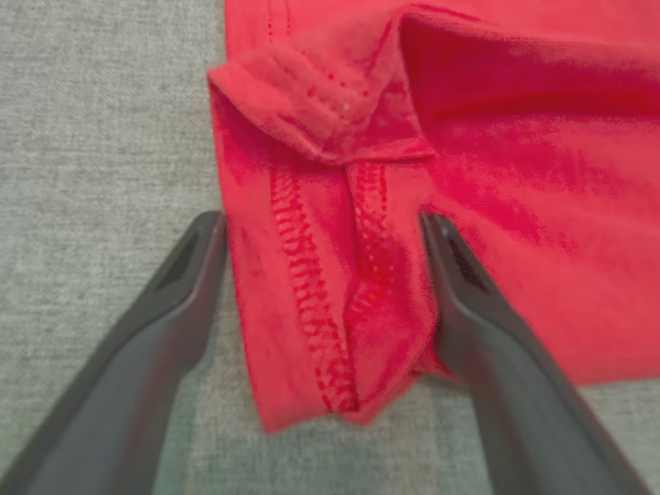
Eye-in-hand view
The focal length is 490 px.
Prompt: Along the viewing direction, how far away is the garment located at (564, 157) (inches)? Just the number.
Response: 4.7

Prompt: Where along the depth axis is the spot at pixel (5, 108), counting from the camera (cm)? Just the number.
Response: 10.4

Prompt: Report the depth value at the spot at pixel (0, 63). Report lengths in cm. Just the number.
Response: 10.7

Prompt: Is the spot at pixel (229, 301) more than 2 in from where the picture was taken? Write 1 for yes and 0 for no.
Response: 1

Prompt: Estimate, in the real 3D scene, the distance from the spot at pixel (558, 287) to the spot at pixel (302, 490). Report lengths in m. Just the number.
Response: 0.067

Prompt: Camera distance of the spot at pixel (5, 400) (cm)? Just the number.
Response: 8.5

